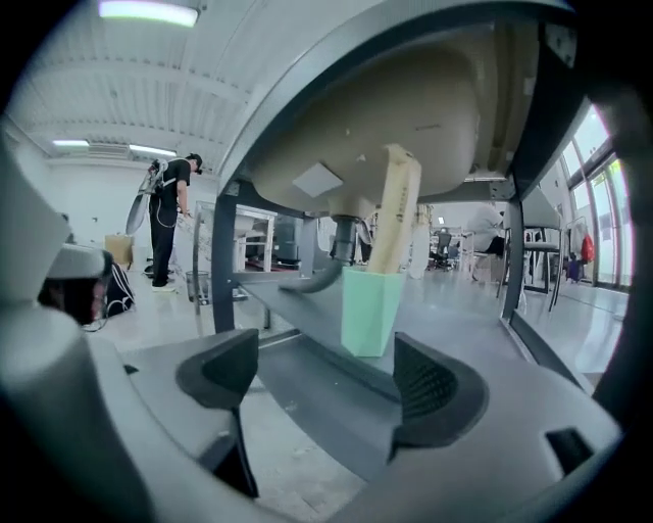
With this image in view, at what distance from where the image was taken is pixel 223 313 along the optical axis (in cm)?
41.7

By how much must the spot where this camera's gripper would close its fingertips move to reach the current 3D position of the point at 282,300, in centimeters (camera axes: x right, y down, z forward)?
(-8.7, 3.9, 22.0)

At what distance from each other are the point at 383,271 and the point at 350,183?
166 millimetres

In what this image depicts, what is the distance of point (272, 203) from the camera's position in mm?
503

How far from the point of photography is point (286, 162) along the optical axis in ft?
0.72

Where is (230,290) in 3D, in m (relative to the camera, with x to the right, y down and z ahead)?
(-0.294, 0.098, 0.429)

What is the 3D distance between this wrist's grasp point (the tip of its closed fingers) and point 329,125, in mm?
207

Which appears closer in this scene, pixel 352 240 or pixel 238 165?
pixel 238 165

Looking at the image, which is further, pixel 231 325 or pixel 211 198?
pixel 211 198

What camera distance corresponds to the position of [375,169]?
0.19 meters

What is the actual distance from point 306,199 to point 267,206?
0.715 feet

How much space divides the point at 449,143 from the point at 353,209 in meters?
0.18

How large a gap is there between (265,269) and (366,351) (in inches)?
35.90

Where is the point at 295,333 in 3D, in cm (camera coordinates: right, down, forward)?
(-12.4, 31.1, 60.1)

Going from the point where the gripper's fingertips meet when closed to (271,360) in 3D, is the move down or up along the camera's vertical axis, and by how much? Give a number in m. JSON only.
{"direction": "down", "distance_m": 0.296}

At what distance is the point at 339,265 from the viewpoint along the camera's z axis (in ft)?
0.99

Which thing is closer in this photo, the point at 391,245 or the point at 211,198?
the point at 391,245

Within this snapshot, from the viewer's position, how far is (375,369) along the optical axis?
12.8 cm

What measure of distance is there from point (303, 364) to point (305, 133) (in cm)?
60.1

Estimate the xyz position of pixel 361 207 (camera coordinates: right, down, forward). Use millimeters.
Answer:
(70, -97, 282)

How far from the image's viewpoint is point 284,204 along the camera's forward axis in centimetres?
41.0

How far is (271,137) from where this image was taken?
15.7cm

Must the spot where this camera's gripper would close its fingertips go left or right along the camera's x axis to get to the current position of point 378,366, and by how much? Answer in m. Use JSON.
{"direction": "right", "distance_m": 0.059}

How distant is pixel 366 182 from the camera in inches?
8.77

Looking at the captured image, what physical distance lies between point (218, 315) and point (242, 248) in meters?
1.20

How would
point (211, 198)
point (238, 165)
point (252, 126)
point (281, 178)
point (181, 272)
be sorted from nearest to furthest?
point (252, 126) → point (238, 165) → point (281, 178) → point (211, 198) → point (181, 272)

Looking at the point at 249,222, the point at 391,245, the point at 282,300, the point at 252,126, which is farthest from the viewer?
the point at 249,222
